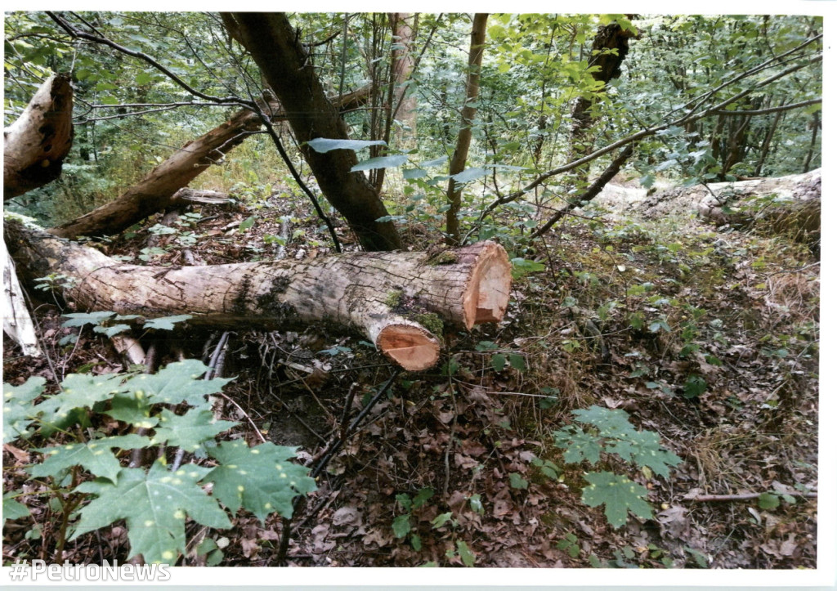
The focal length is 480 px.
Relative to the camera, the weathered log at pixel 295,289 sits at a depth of 192.3 cm.
